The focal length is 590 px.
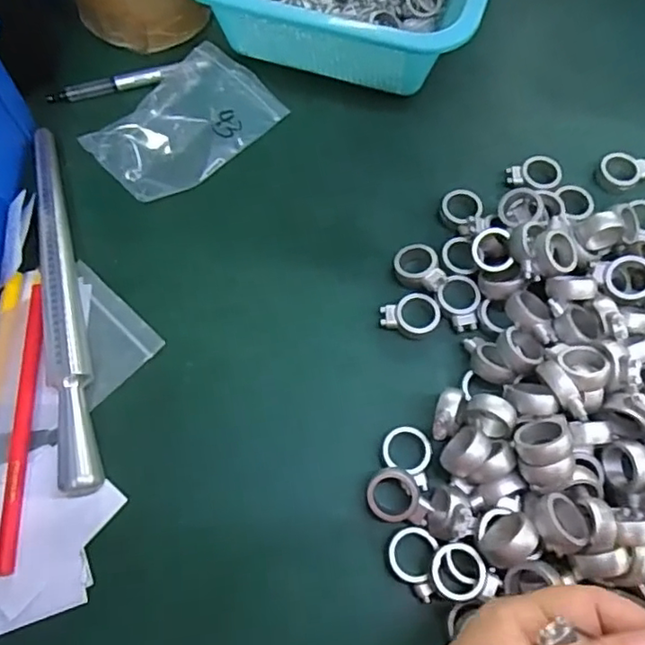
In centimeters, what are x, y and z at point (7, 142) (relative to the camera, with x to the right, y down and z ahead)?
(-19.3, -11.0, 36.0)

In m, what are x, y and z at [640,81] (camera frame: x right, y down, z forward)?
(0.231, -0.175, 0.427)

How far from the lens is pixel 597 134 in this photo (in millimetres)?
403

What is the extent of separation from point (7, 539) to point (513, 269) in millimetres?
304

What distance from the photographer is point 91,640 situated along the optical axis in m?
0.286

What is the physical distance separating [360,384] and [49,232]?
0.206 metres

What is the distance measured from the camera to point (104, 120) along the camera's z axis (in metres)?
0.387

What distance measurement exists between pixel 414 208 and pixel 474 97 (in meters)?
0.104

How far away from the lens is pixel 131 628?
0.290m

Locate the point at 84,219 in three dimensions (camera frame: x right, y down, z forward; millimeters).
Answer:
(-149, -64, 368)

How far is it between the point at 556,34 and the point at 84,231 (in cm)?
36.7

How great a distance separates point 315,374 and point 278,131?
17.4 centimetres

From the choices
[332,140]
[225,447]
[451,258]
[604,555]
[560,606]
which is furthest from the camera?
[332,140]

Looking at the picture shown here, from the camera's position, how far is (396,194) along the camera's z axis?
38.2cm

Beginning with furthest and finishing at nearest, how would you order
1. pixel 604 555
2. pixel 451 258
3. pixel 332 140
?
pixel 332 140
pixel 451 258
pixel 604 555

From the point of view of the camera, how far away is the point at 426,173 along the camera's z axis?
0.389m

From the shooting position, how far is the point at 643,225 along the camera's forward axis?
376mm

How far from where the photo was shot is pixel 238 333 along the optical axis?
0.345 meters

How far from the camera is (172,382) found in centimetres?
33.6

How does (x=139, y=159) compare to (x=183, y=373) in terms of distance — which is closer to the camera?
(x=183, y=373)

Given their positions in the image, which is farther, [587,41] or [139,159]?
[587,41]

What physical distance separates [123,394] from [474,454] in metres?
0.194
